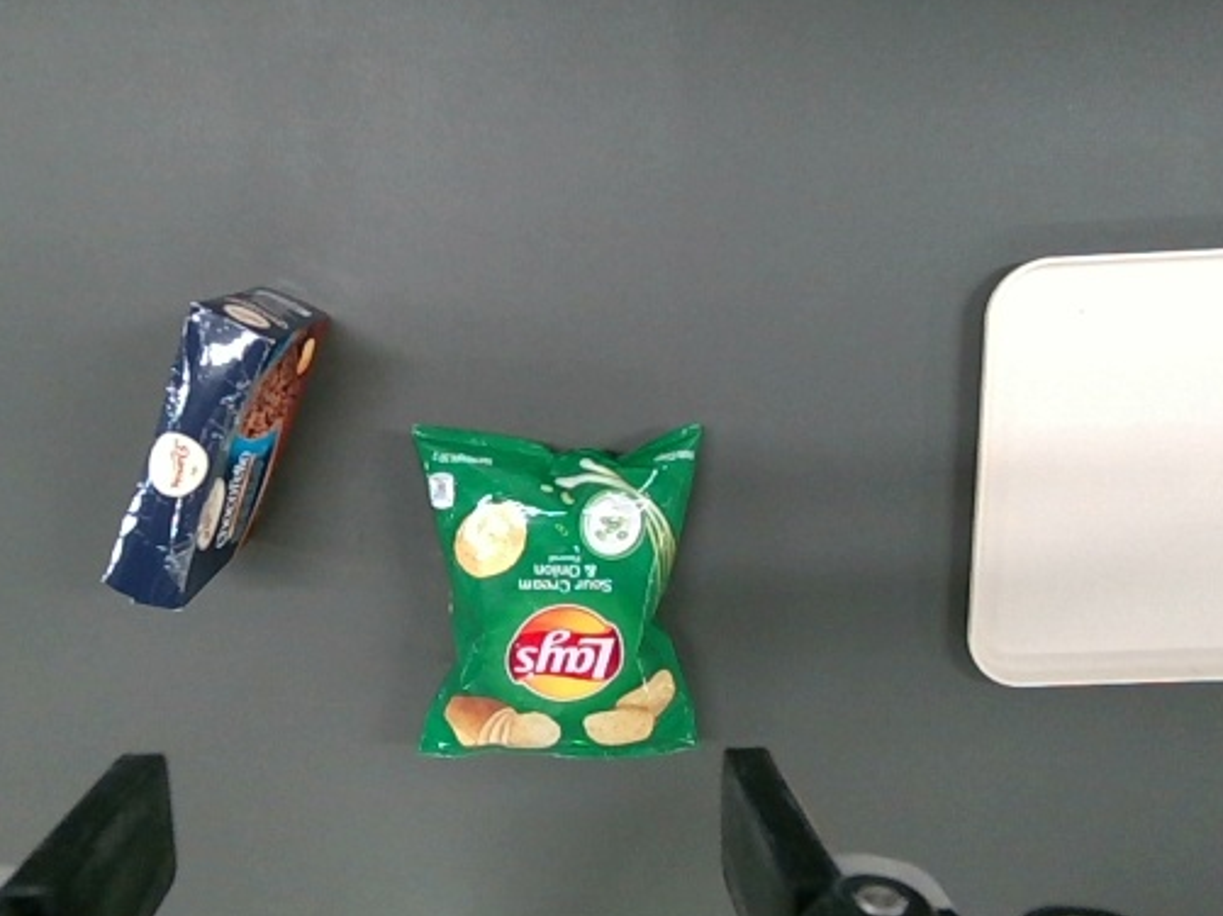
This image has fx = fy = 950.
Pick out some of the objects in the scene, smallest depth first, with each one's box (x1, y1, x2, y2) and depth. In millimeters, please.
1. dark blue cookie package: [102, 287, 329, 609]; 449 mm
2. green chip bag: [414, 424, 702, 758]; 515 mm

